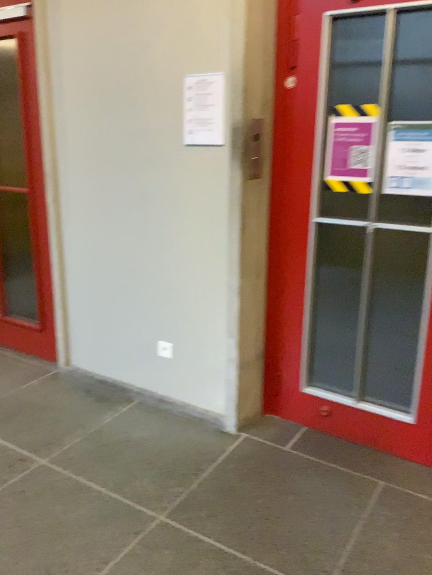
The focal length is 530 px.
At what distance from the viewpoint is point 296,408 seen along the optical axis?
2707mm

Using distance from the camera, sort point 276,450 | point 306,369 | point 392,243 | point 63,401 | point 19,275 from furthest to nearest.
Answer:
point 392,243, point 19,275, point 63,401, point 306,369, point 276,450

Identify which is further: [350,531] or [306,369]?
[306,369]

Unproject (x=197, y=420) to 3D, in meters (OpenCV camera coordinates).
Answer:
(-0.10, 0.69, 2.77)

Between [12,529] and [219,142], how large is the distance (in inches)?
70.3

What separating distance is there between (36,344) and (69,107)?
1.56m

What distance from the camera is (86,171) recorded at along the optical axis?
284 cm

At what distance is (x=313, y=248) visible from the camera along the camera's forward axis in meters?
2.52

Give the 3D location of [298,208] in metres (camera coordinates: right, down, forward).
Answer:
(0.39, -0.37, 2.48)

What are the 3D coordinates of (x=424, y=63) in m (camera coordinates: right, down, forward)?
(1.67, -1.80, 4.17)

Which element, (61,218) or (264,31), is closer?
(264,31)

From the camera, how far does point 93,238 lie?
2.92 metres

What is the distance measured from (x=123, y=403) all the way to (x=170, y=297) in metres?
0.68

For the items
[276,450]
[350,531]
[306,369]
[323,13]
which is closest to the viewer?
[350,531]

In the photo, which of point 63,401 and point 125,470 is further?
point 63,401

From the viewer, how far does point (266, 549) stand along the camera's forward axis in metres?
1.93

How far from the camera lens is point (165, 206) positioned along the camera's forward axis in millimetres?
2612

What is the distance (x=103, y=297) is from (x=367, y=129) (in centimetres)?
166

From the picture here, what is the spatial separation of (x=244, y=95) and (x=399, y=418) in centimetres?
162

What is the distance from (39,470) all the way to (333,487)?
1.28 meters

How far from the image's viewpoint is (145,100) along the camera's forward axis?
2.53m

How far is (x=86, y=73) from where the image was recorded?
268cm

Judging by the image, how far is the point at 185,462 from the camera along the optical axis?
7.93ft
